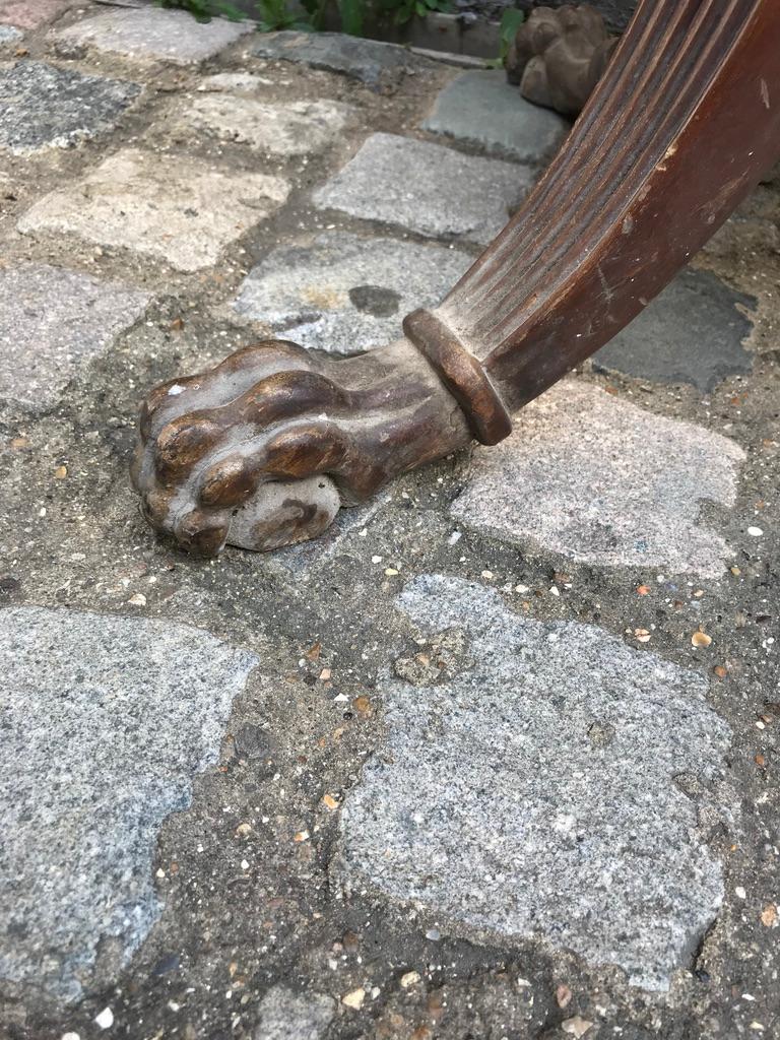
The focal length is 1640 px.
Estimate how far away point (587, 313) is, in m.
0.551
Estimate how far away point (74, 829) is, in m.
0.463
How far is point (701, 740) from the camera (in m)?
0.502
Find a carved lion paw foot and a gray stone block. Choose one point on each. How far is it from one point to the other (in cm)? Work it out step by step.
Carved lion paw foot: at (285, 443), depth ≈ 52.3 cm
Gray stone block: at (540, 790), depth ≈ 48.6 cm
Difference in the image plane ≈ 13.0 cm
Depth difference = 52.3 - 48.6 = 3.7 cm
Distance = sqrt(difference in the image plane^2 + depth difference^2) = sqrt(13.0^2 + 3.7^2) = 13.5 cm
